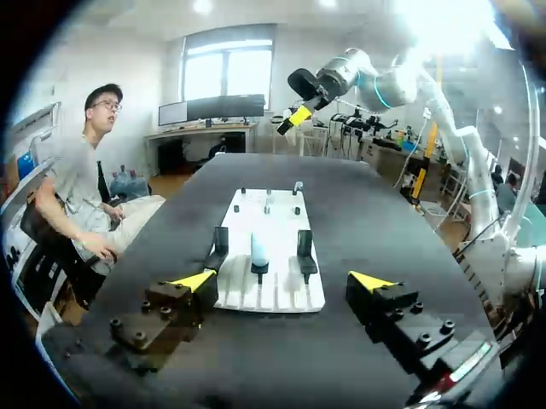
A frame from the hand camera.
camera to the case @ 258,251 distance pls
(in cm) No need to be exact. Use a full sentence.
The estimated depth of the case @ 258,251 from the camera is 21 centimetres.

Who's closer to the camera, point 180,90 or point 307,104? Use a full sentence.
Between point 180,90 and point 307,104, the one that comes first in depth is point 307,104.

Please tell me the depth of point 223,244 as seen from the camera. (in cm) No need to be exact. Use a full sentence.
The distance from the camera to point 223,244 is 24 centimetres.

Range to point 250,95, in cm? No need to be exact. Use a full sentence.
The range from the camera to point 250,95 is 200 centimetres.

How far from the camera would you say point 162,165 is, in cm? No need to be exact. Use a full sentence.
Point 162,165 appears at a camera distance of 232 centimetres.

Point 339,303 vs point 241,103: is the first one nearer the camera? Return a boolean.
True

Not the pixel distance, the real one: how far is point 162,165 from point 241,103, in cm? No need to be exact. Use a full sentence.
The vector from point 162,165 to point 241,103 has a length of 155 centimetres.

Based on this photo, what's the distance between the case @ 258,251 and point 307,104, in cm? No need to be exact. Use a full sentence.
distance from the case @ 258,251 to point 307,104 is roughly 28 centimetres

